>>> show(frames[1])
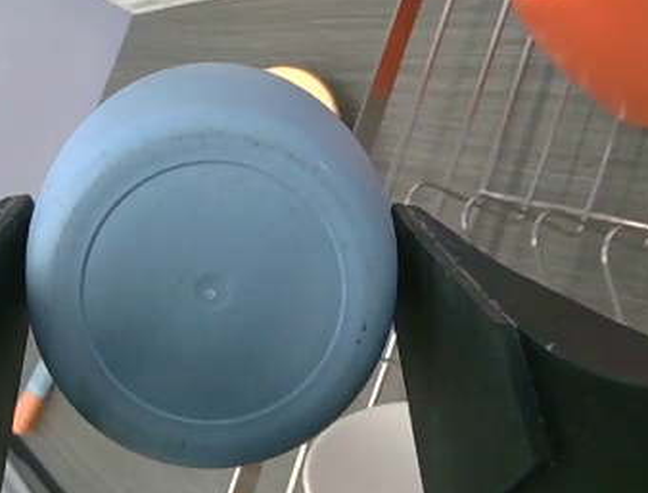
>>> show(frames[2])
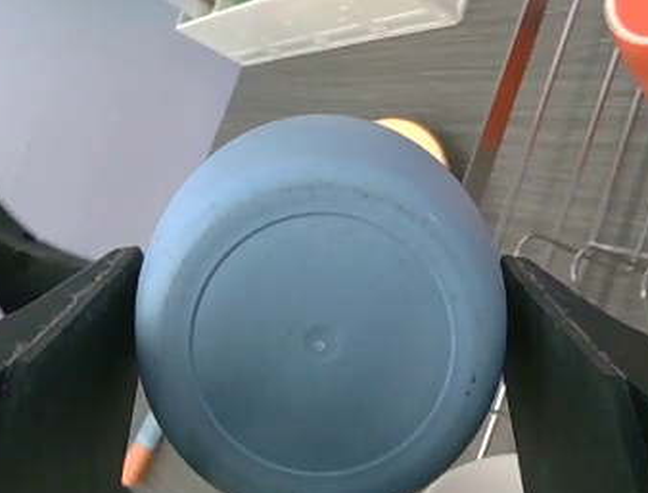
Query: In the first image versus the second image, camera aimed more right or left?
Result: Right
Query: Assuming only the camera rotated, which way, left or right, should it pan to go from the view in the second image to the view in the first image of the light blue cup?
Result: Right
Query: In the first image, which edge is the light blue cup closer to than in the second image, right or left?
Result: Left
